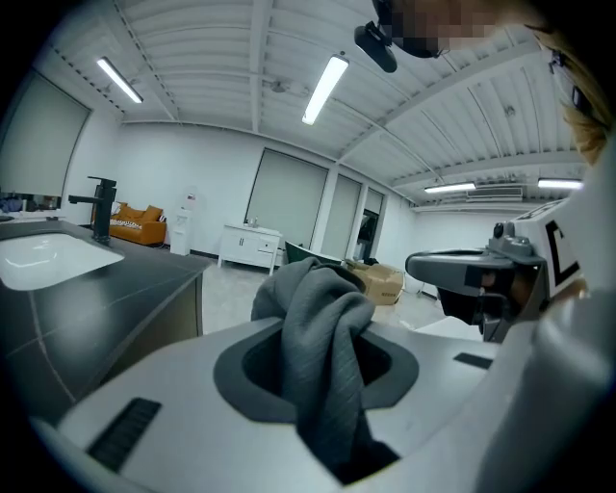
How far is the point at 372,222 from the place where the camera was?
12.951 feet

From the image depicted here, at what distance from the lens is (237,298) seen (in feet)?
4.900

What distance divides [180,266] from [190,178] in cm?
320.9

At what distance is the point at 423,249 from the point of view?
3775 mm

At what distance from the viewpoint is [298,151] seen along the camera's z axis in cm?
290.3

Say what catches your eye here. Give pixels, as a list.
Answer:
- cloth (322, 346)

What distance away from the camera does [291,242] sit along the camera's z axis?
322.7cm

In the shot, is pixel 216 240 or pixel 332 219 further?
pixel 332 219

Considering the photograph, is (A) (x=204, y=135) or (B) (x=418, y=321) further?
(A) (x=204, y=135)

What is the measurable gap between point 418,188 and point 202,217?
5165 mm

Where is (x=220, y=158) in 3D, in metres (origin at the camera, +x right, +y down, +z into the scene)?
(-1.839, -1.751, 2.418)

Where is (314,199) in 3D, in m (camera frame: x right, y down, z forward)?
(0.060, -1.036, 3.272)

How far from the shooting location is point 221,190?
8.312ft

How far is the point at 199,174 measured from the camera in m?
2.326

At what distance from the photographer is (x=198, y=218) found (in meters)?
2.444

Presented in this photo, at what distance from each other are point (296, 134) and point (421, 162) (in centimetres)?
259.4

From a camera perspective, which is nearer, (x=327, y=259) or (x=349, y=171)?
(x=327, y=259)

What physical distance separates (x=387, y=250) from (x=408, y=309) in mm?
2012
